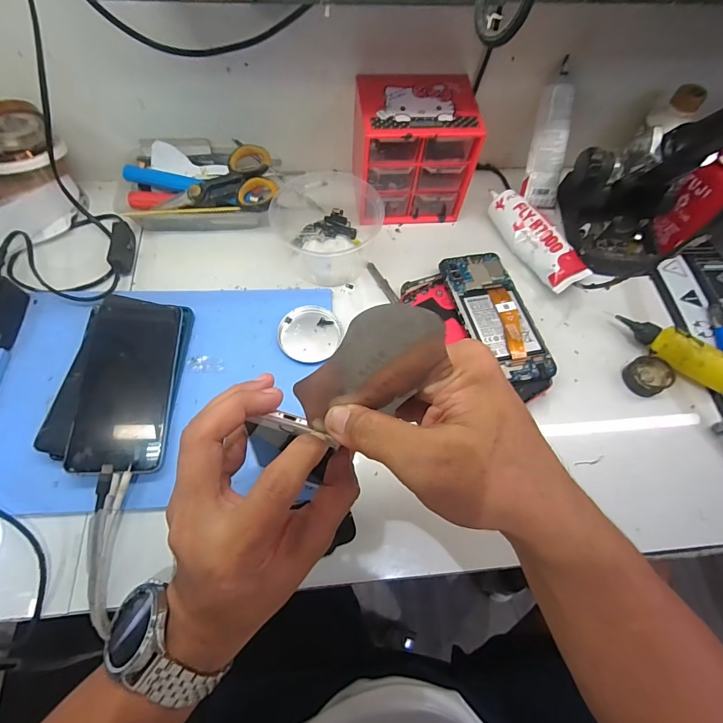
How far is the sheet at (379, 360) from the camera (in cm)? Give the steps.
Edges: (429, 310), (317, 431)
Actual size ~ 8.4 cm
Size in the image = sqrt((429 - 317)**2 + (431 - 310)**2) = 165 px
Focal length ~ 410 px
Distance = focal length * actual size / size in the image = 410 * 8.4 / 165 = 20.9 cm
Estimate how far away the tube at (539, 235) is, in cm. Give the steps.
Edges: (490, 193), (578, 282)
Actual size ~ 14.7 cm
Size in the image = sqrt((578 - 490)**2 + (282 - 193)**2) = 125 px
Distance = focal length * actual size / size in the image = 410 * 14.7 / 125 = 48.2 cm
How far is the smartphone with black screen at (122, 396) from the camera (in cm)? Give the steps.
Edges: (131, 298), (98, 472)
Actual size ~ 16.0 cm
Size in the image = sqrt((131 - 98)**2 + (472 - 298)**2) = 177 px
Distance = focal length * actual size / size in the image = 410 * 16.0 / 177 = 37.1 cm
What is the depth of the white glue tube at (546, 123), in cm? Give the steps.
Edges: (569, 54), (535, 208)
Actual size ~ 18.3 cm
Size in the image = sqrt((569 - 535)**2 + (208 - 54)**2) = 158 px
Distance = focal length * actual size / size in the image = 410 * 18.3 / 158 = 47.5 cm
